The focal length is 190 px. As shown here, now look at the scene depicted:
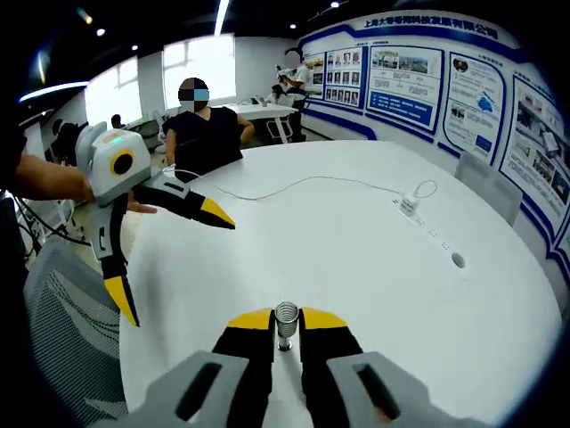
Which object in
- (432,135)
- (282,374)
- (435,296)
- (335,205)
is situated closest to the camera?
(282,374)

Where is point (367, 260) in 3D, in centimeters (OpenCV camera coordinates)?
(12.4, 6.4, 27.4)

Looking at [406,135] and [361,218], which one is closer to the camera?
[361,218]

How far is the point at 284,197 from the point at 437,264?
13.57 inches

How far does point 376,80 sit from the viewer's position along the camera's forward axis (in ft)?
6.035

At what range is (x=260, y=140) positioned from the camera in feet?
7.382

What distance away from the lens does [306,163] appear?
0.559 meters

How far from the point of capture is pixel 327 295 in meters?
0.229

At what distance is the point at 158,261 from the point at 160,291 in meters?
0.063

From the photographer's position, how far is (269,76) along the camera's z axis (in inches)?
135.57

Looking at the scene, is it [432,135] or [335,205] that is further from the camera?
[432,135]

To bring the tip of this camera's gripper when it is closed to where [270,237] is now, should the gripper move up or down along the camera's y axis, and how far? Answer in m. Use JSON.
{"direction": "up", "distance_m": 0.033}

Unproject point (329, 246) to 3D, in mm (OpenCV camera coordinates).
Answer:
(66, 42, 298)

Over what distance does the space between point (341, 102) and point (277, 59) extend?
2.177 metres

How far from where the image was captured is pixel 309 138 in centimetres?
355.2

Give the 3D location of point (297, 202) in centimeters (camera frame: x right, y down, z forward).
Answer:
(2.0, -3.7, 39.1)

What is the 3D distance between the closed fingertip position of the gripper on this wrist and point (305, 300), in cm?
10.8

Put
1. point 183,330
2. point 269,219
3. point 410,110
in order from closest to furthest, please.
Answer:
point 183,330, point 269,219, point 410,110

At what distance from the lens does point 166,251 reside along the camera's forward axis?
10.95 inches

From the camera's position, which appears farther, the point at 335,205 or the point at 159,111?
the point at 159,111

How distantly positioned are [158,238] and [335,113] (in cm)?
350.3

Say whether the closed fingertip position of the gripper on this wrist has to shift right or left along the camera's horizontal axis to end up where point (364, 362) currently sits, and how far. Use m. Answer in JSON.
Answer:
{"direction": "right", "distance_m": 0.023}

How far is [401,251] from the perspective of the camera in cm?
28.5

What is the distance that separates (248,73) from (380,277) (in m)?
4.687

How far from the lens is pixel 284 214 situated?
361 millimetres

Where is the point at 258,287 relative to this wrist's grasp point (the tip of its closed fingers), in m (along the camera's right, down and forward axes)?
(-0.044, 0.028, 0.113)

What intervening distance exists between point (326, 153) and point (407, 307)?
567 mm
